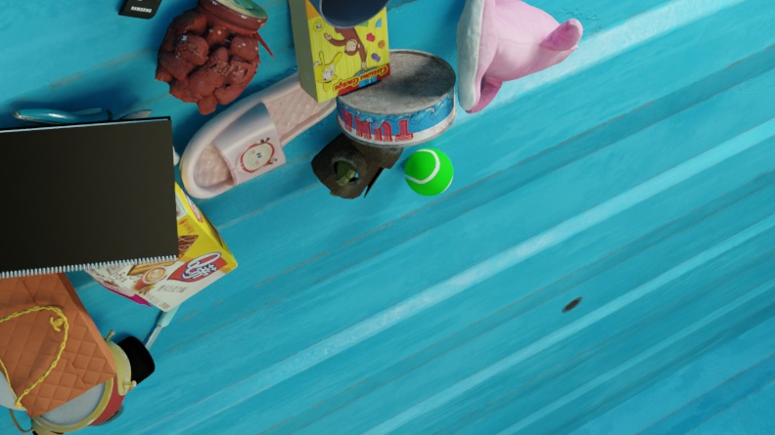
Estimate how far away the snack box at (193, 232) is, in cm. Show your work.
Edge pixels: (109, 290), (196, 204)
Physical size ≈ 13.7 cm
Apparent size = √((196 - 109)² + (290 - 204)²) = 122 px
Focal length ≈ 900 px
Depth = focal length × physical size / apparent size = 900 × 13.7 / 122 = 101.1 cm
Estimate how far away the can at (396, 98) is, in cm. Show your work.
Edge pixels: (336, 99), (455, 99)
Physical size ≈ 12.8 cm
Apparent size = 455 - 336 = 119 px
Depth = focal length × physical size / apparent size = 900 × 12.8 / 119 = 96.8 cm
